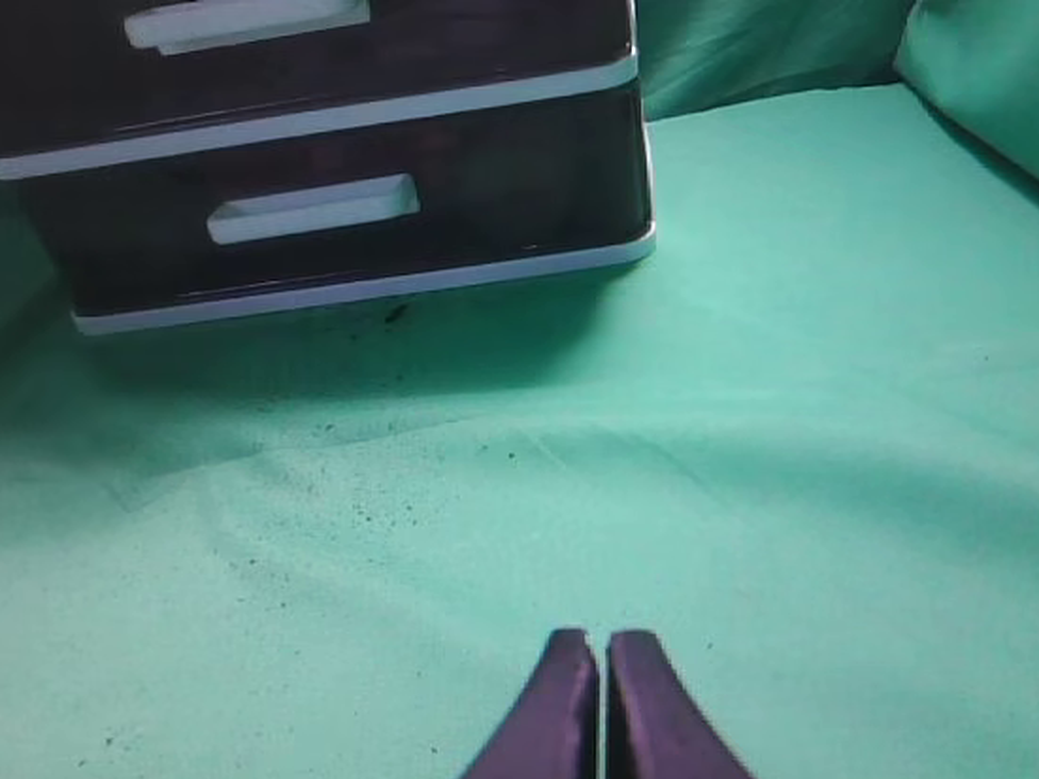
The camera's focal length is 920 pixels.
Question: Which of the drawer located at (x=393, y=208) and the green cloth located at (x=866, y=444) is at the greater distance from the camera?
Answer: the drawer

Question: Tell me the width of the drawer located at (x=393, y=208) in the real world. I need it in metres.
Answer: 0.083 metres

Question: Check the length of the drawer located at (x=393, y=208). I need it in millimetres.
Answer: 319 millimetres

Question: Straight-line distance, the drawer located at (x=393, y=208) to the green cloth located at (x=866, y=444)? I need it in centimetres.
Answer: 24.7 centimetres

